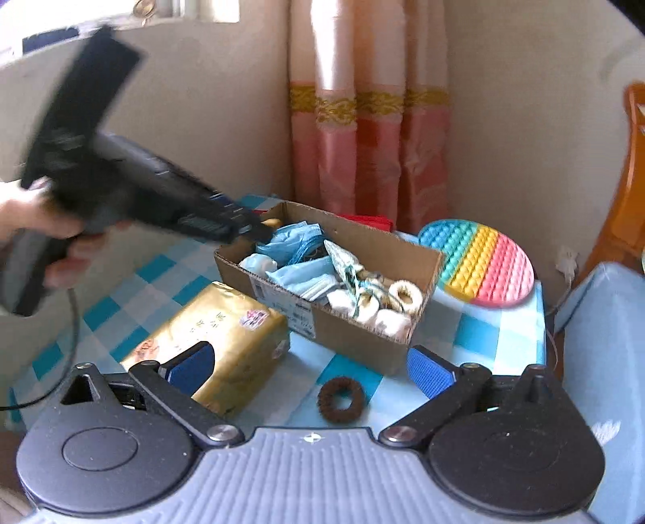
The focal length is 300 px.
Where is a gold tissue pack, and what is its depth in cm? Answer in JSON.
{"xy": [247, 335], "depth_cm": 24.7}
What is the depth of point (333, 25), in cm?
35.8
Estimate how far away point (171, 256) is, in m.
0.443
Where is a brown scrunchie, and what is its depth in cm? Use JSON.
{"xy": [339, 384], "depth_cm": 26.1}
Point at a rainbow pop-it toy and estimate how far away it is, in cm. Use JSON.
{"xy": [487, 270], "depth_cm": 38.6}
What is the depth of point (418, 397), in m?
0.260
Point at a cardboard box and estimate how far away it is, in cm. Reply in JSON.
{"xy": [381, 252], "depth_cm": 35.9}
